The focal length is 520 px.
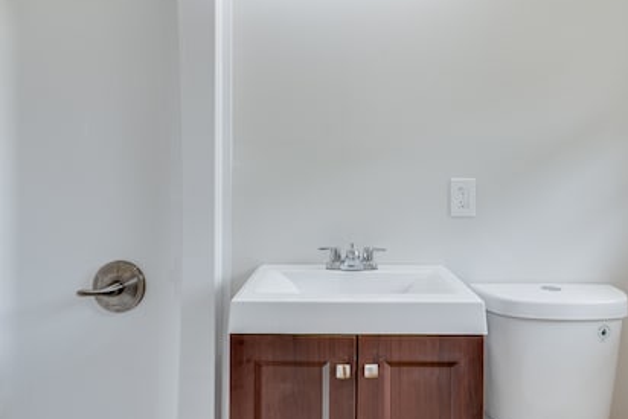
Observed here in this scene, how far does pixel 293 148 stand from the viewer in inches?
63.7

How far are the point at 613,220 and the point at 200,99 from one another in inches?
51.8

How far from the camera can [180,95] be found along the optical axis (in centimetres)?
154

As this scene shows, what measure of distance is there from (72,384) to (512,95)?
1619 mm

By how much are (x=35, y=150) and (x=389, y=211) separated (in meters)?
1.11

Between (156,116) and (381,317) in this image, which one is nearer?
(381,317)

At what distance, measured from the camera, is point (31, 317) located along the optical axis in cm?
167

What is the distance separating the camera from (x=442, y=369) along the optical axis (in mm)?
1251

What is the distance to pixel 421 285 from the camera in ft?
5.04

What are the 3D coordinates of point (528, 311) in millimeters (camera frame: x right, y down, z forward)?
(573, 270, 1382)

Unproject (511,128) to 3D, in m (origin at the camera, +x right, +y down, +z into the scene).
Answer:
(0.62, -0.25, 1.57)

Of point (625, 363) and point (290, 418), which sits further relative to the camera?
point (625, 363)

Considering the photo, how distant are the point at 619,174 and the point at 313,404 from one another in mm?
1146

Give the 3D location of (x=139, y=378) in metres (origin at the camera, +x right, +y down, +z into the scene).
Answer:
(-0.53, 0.51, 1.66)

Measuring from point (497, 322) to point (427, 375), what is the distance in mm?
314

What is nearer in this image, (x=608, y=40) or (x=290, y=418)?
(x=290, y=418)

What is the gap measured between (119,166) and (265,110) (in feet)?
1.57

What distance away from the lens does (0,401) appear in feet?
5.50

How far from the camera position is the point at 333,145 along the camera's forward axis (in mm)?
1611

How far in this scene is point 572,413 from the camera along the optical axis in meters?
1.41

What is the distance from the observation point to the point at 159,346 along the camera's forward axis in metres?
1.65
